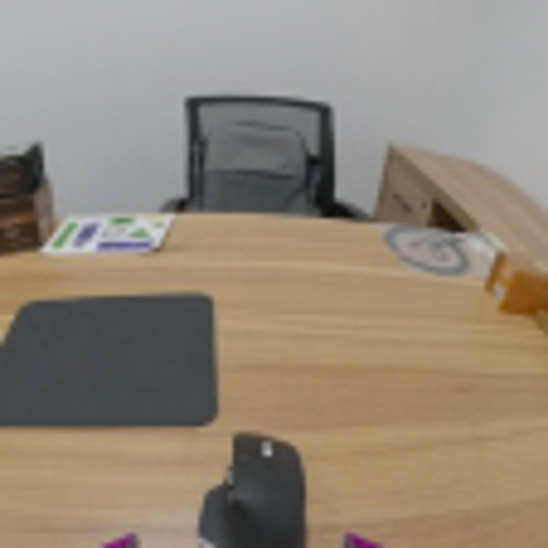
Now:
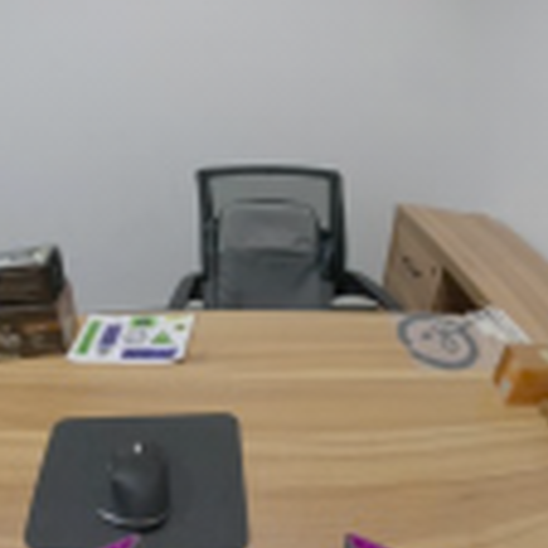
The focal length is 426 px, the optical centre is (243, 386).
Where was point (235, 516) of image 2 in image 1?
[204, 389]
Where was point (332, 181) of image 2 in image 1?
[322, 113]
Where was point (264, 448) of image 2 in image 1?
[239, 326]
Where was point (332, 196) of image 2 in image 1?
[322, 127]
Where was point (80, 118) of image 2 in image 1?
[73, 58]
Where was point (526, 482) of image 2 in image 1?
[525, 384]
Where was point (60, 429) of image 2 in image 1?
[26, 310]
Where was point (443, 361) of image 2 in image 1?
[433, 266]
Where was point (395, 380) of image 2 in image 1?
[382, 277]
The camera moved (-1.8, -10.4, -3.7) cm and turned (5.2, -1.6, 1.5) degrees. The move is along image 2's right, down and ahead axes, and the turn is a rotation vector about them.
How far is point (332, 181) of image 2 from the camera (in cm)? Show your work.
Match in image 1: (322, 113)
Lens distortion: too large to triangulate
Depth by eye ≈ 113.0 cm
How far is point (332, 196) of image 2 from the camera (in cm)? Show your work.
Match in image 1: (322, 127)
Lens distortion: too large to triangulate
Depth by eye ≈ 114.1 cm
